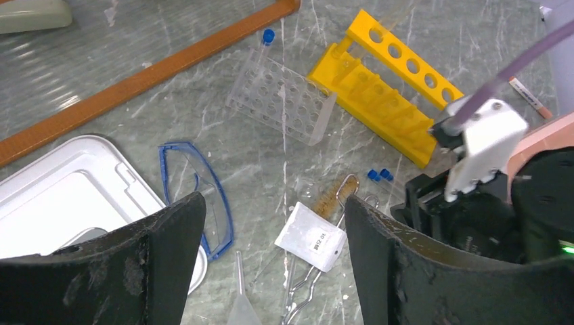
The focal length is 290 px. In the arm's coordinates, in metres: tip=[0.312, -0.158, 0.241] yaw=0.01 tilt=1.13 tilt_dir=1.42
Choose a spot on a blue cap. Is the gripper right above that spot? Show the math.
Blue cap: pixel (268, 33)
Where the gripper would land: (221, 215)
Offset right in the picture ~ 0.031 m
Offset up in the picture ~ 0.202 m
Picture right, in the arm's axes = (cos(yaw), sin(yaw)) = (cos(0.01), sin(0.01)) = (1.000, 0.010)
Picture up, in the arm's axes = (-sin(yaw), cos(yaw)) = (-0.010, 1.000)
Move = offset right * picture right + offset up * picture up = 0.031 * (1.000, 0.010) + 0.202 * (-0.010, 1.000) = (0.029, 0.202) m
New position = tip + move = (0.312, -0.158) + (0.029, 0.202) = (0.341, 0.044) m
Distance to move = sqrt(0.029**2 + 0.202**2) = 0.204 m
Lined up (within 0.02 m)? 0.204 >= 0.02, so no
